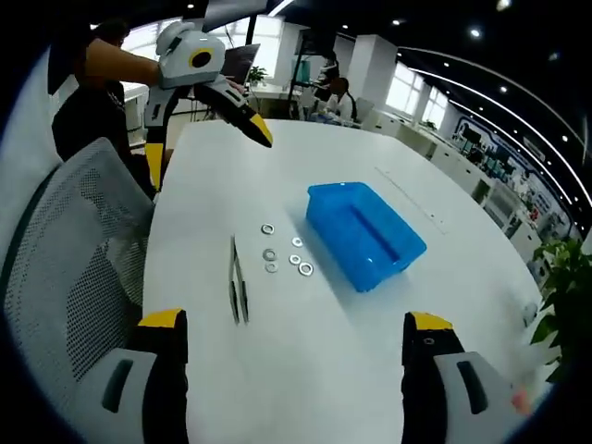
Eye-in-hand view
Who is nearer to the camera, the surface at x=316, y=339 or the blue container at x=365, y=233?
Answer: the surface at x=316, y=339
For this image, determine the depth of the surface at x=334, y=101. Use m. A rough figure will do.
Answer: 2.0 metres
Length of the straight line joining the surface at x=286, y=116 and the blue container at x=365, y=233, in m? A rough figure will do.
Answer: 2.3 metres
